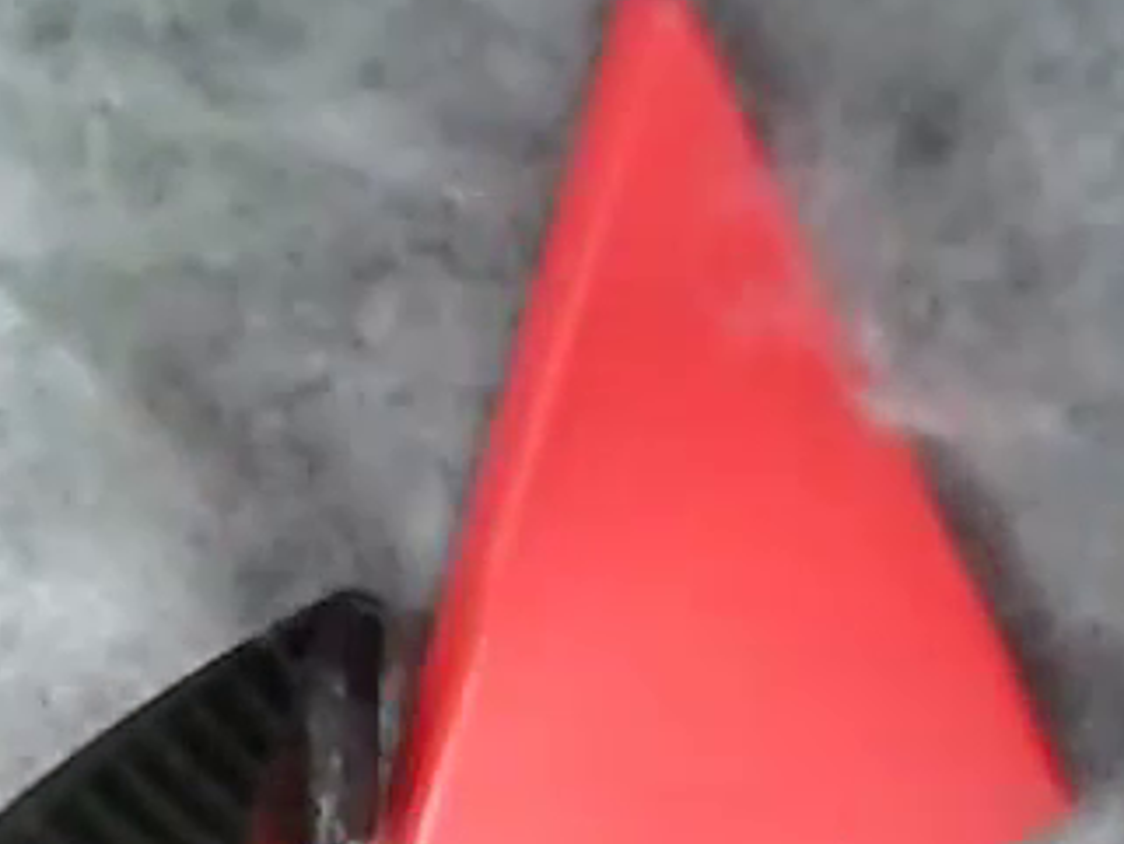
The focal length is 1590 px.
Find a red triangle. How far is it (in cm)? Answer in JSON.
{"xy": [723, 723], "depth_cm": 10.8}
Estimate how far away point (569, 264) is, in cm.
9.6
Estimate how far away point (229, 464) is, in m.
0.109
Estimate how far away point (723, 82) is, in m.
0.091
